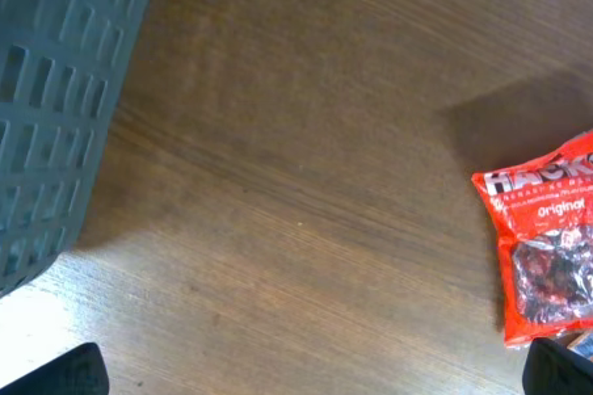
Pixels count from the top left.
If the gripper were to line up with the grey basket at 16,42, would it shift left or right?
Left
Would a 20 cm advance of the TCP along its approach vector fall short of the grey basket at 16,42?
No
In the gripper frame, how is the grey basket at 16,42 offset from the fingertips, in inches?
5.5 in to the left; 2.3 in up; 5.5 in forward
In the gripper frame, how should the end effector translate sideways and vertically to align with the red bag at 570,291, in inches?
7.2 in to the right; 4.5 in down
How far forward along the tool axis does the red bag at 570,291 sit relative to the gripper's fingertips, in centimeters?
Approx. 18.1 cm
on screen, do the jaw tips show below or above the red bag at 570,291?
Below
